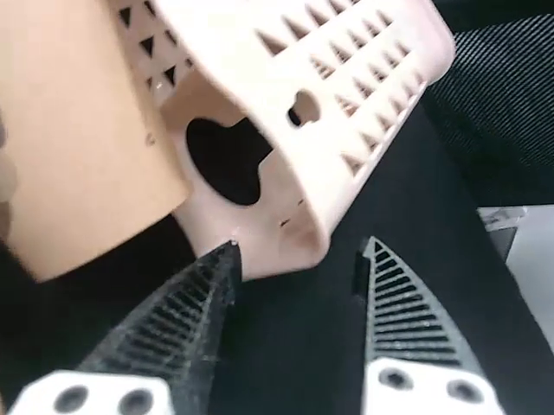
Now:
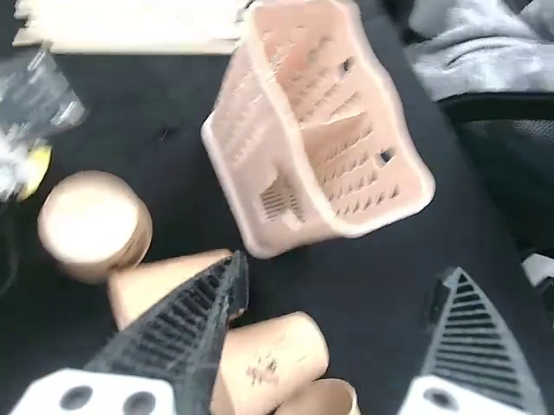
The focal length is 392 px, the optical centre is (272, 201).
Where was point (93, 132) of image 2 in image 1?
out of view
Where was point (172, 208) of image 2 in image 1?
out of view
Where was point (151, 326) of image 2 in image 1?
on the gripper
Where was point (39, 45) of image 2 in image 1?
out of view
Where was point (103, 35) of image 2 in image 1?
out of view
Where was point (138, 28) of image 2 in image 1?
out of view
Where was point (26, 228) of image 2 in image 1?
out of view
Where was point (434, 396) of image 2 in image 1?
on the gripper
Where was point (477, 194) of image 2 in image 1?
[443, 178]
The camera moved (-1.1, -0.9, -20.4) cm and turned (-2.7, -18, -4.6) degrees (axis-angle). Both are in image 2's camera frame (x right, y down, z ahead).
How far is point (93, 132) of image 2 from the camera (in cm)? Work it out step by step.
Match in image 1: out of view, so can't triangulate
Depth by eye ≈ 32.6 cm
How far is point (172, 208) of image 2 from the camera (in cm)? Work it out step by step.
Match in image 1: out of view, so can't triangulate
Depth by eye ≈ 33.6 cm
